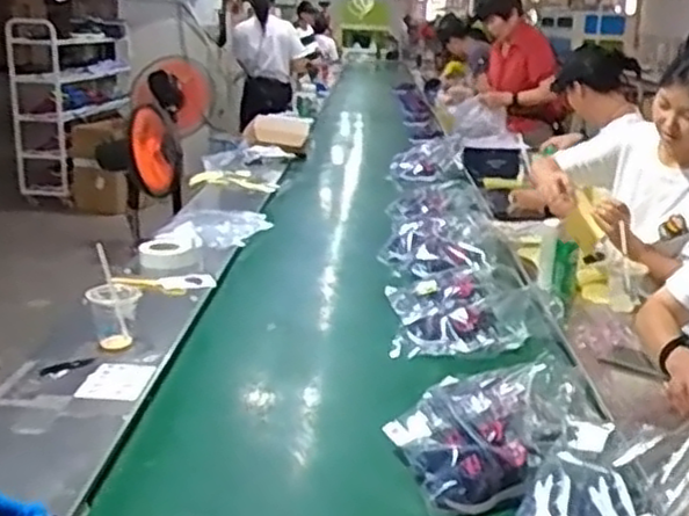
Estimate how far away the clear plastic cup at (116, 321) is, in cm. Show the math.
Endpoints: (111, 282), (111, 351)
Actual size ≈ 13.4 cm
Apparent size = 351 - 282 = 69 px
Focal length ≈ 800 px
Distance = focal length · actual size / apparent size = 800 · 13.4 / 69 = 155.4 cm
